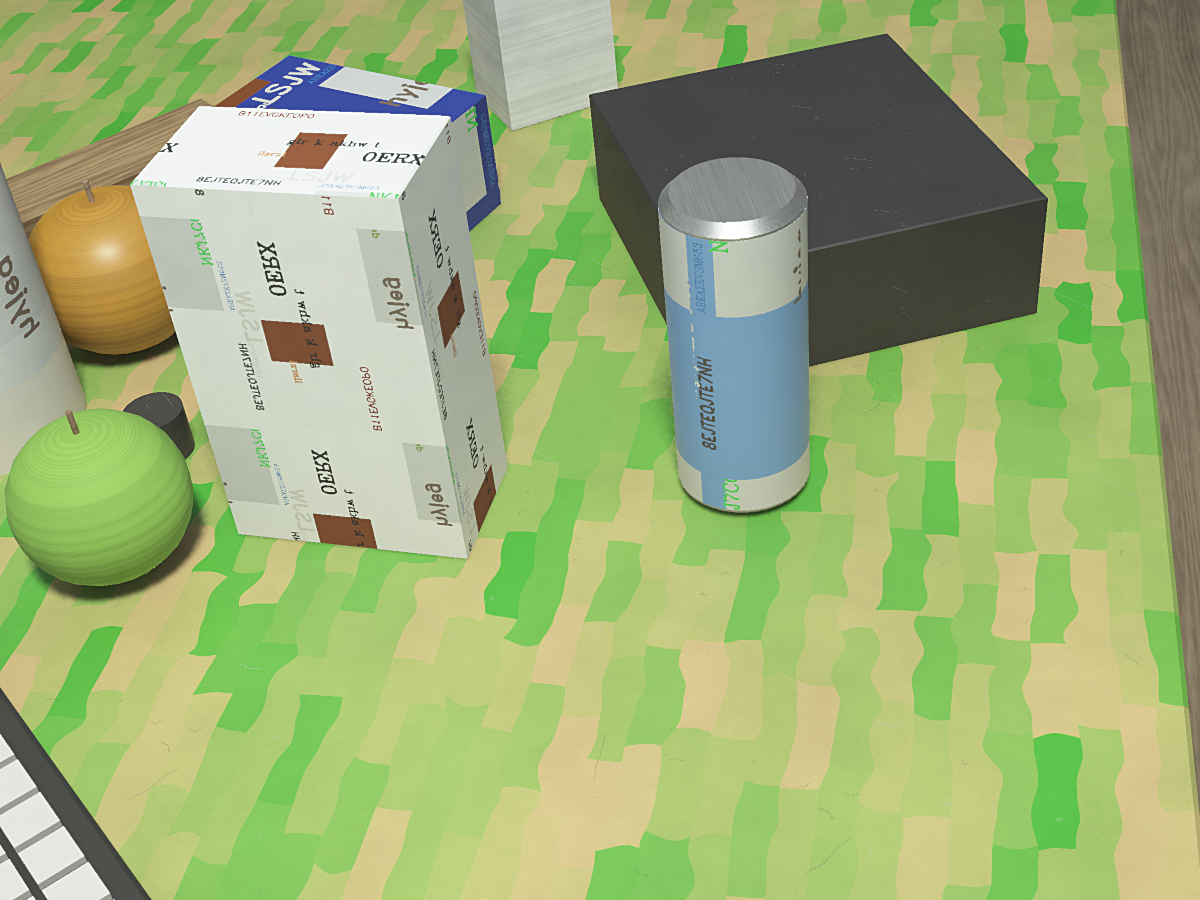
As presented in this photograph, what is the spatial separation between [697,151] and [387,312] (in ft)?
0.77

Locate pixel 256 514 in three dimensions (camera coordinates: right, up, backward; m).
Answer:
(-0.137, -0.026, -0.650)

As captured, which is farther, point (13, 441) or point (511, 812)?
point (13, 441)

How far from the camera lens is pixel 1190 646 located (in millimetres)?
1470

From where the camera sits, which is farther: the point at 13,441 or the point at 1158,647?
the point at 13,441

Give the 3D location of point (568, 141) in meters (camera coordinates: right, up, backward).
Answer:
(-0.017, 0.169, -0.890)

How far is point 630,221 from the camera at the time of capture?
0.77 metres

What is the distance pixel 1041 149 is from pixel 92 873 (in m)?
0.58

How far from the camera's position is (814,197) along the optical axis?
706 mm

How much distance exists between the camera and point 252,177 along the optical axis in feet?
1.81

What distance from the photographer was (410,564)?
63.8 cm

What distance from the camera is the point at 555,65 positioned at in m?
0.89

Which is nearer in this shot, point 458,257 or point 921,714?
point 921,714

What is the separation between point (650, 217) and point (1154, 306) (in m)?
1.30

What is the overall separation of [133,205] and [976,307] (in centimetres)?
38.0

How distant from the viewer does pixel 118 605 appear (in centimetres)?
63.4

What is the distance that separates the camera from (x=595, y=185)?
851 millimetres

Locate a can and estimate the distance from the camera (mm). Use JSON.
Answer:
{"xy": [738, 331], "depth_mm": 583}
